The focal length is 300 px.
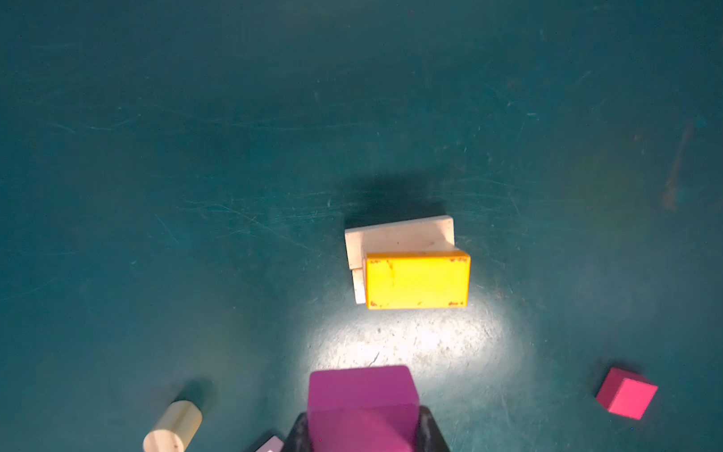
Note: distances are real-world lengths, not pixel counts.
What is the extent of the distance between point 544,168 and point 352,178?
0.445 ft

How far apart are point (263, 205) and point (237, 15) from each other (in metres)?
0.11

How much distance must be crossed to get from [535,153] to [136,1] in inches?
10.69

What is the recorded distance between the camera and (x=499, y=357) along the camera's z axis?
0.24m

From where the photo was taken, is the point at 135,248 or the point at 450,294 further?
the point at 135,248

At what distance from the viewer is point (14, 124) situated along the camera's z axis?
20.1 centimetres

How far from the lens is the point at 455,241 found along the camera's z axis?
0.22 meters

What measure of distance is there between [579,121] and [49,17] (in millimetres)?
344

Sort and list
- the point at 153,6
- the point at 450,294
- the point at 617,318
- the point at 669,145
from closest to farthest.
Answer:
the point at 450,294 < the point at 153,6 < the point at 669,145 < the point at 617,318

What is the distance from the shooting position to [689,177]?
21.9cm

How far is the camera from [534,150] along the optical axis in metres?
0.21

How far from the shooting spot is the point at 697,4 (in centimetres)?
20.2

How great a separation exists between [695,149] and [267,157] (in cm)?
29.8

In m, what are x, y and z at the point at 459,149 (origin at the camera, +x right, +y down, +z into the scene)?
(0.068, -0.048, 0.212)

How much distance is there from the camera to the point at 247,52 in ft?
0.65

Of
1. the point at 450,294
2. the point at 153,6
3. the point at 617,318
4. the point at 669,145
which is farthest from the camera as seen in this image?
the point at 617,318

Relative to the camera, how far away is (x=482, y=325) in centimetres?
23.4

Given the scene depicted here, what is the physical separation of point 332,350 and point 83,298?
0.19m

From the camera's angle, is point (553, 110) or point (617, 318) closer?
point (553, 110)

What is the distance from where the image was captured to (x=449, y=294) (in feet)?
0.56

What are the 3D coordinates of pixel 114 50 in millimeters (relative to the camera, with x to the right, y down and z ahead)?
(-155, -102, 197)

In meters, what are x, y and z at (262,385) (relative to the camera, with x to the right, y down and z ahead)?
(-0.081, 0.123, 0.237)
